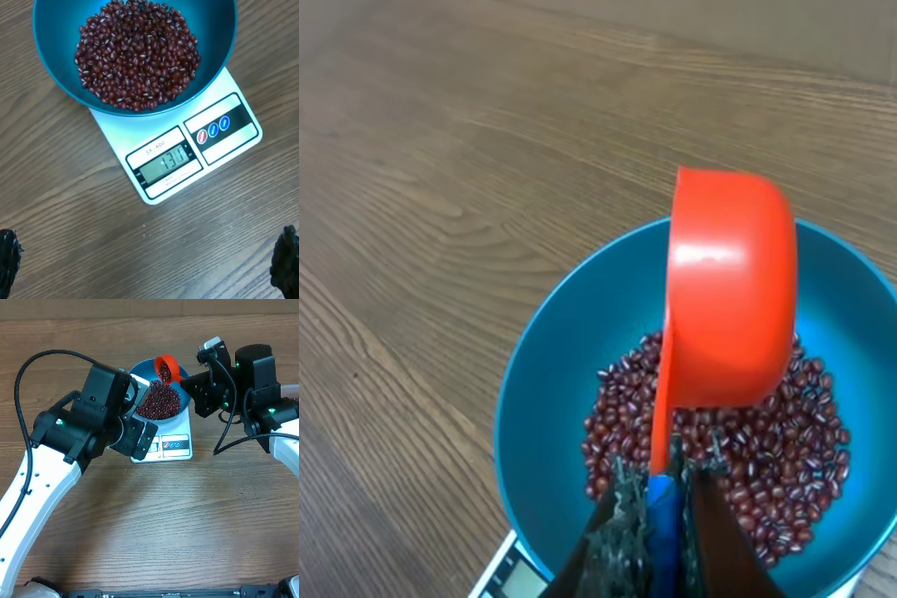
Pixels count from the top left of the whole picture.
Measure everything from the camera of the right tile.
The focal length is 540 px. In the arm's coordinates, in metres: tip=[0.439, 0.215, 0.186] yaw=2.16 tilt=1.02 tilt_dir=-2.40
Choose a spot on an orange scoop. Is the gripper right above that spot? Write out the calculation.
Orange scoop: at (729, 291)
Spot straight below the gripper: (778, 586)
Gap right in the picture ≈ 0.011 m (as if seen from straight overhead; perspective puts the point's pixel left of the landing spot)
Gap up in the picture ≈ 0.040 m
Picture right, in the arm's axes = (cos(yaw), sin(yaw)) = (cos(2.16), sin(2.16)) = (-0.556, 0.831)
Picture up, in the arm's axes = (-sin(yaw), cos(yaw)) = (-0.831, -0.556)
Move = gap right × picture right + gap up × picture up = 0.011 × (-0.556, 0.831) + 0.040 × (-0.831, -0.556) = (-0.039, -0.013) m
New position = tip + move = (0.439, 0.215) + (-0.039, -0.013) = (0.400, 0.202) m
Length of the move = √((-0.039)² + (-0.013)²) = 0.041 m
Lined up (within 0.02 m)? 0.041 ≥ 0.02, so no
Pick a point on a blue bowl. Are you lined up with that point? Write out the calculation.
Blue bowl: at (881, 359)
Spot straight below the gripper: (778, 586)
Gap right in the picture ≈ 0.056 m
Gap up in the picture ≈ 0.076 m
Picture right, in the arm's axes = (cos(yaw), sin(yaw)) = (cos(2.16), sin(2.16)) = (-0.556, 0.831)
Picture up, in the arm's axes = (-sin(yaw), cos(yaw)) = (-0.831, -0.556)
Move = gap right × picture right + gap up × picture up = 0.056 × (-0.556, 0.831) + 0.076 × (-0.831, -0.556) = (-0.094, 0.004) m
New position = tip + move = (0.439, 0.215) + (-0.094, 0.004) = (0.345, 0.219) m
Length of the move = √((-0.094)² + 0.004²) = 0.094 m
Lined up (within 0.02 m)? 0.094 ≥ 0.02, so no
